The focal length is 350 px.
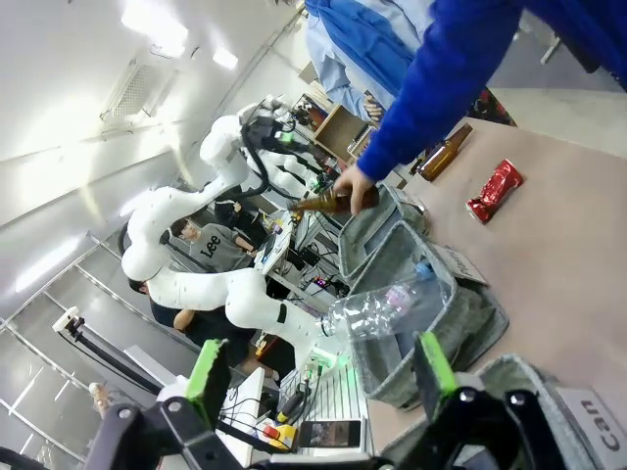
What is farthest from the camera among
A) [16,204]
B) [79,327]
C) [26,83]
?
[16,204]

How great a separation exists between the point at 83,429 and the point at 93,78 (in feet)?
9.18

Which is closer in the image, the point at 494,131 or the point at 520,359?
the point at 520,359

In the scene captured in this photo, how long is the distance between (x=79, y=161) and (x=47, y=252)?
1005 mm

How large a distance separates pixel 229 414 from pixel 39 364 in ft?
7.53

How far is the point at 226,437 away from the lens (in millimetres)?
1108

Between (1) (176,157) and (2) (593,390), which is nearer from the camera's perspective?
(2) (593,390)

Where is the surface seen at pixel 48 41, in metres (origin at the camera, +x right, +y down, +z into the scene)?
(-1.638, -1.247, 1.483)

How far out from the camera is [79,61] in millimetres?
1887

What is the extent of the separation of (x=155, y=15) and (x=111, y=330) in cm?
289.3

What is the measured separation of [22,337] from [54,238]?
3.537 ft

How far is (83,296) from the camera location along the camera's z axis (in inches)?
119.84

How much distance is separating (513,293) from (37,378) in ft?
10.83

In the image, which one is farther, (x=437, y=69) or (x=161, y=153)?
(x=161, y=153)

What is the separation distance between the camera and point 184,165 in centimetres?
495.5

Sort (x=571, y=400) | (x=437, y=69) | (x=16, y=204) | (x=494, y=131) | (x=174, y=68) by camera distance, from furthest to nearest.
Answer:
(x=174, y=68)
(x=16, y=204)
(x=494, y=131)
(x=437, y=69)
(x=571, y=400)

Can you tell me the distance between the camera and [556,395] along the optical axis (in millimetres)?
243

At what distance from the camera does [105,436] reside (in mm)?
77

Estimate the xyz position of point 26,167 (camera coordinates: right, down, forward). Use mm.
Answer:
(-2218, -584, 2063)

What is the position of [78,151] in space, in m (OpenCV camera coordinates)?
(-2.101, -0.824, 2.621)

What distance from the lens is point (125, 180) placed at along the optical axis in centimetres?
387.4

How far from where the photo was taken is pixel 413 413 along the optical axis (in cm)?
49.4

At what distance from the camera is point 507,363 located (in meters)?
0.32
